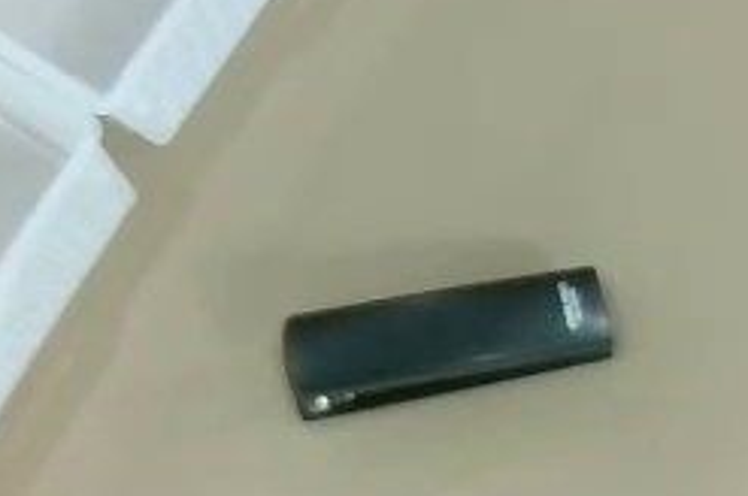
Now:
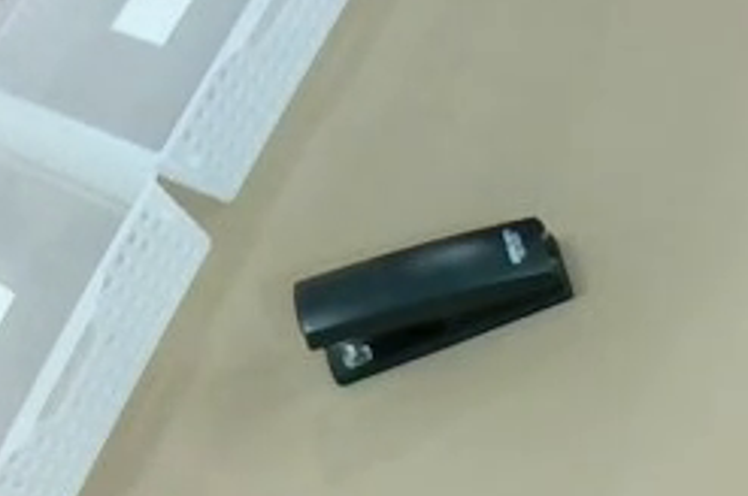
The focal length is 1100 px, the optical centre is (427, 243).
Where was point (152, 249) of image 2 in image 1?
[75, 213]
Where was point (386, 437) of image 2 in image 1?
[361, 492]
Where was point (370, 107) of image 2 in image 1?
[362, 51]
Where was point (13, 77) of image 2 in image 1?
out of view
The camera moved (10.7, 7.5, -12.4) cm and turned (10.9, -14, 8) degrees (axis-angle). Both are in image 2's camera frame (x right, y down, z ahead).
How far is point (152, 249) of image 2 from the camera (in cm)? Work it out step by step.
In image 1: (75, 213)
Lens distortion: too large to triangulate
Depth ~ 53.0 cm
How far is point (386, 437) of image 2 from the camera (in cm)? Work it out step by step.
In image 1: (361, 492)
Lens distortion: small
With the camera's turn undone = (361, 492) rotated by (-10.9, 14, -8) degrees = (691, 721)
Disparity in x = 691 - 386 = 305 px
Pixels from centre = 691 - 427 = 264 px
Depth = (focal length * move right - pixels from centre * move ahead) / disparity = (1100 * 10.7 - 264 * (-12.4)) / 305 = (11770 - (-3273.6)) / 305 = 15043.6 / 305 = 49.3 cm
